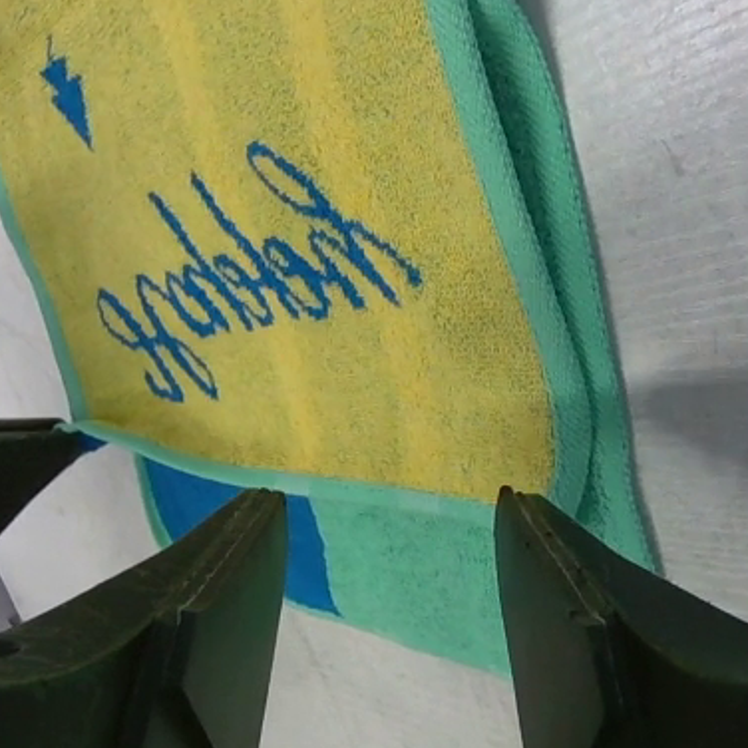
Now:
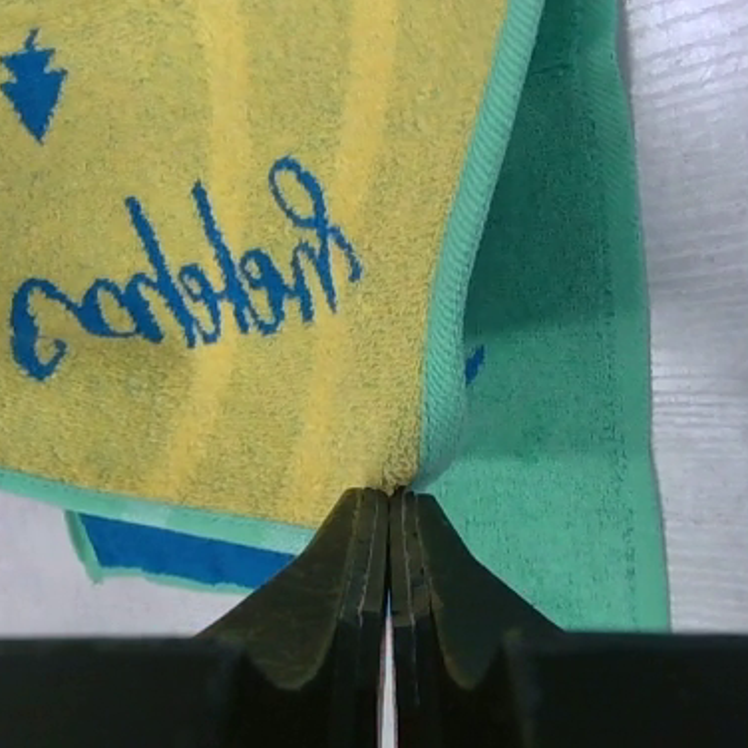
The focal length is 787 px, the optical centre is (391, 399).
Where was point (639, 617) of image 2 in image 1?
hidden
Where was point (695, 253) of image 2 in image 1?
[615, 221]
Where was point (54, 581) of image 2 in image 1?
hidden
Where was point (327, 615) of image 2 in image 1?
on the gripper
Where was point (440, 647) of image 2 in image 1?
on the gripper
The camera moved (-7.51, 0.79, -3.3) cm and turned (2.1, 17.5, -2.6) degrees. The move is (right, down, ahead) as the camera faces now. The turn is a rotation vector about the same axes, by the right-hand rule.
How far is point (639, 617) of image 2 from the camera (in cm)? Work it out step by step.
In image 1: hidden, so can't triangulate
Depth ≈ 22.3 cm
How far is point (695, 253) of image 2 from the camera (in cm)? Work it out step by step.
In image 1: (615, 221)
Lens distortion: small
Corrected for the turn = (615, 221) rotated by (-2.1, -17.5, 2.6) degrees = (375, 262)
Disparity in x = 375 - 695 = -320 px
Pixels from centre = 375 - 391 = -16 px
Depth = (focal length × move right - pixels from centre × move ahead) / disparity = (787 × (-7.51) - (-16) × (-3.3)) / (-320) = (-5910.37 - 52.8) / (-320) = -5963.17 / (-320) = 18.6 cm
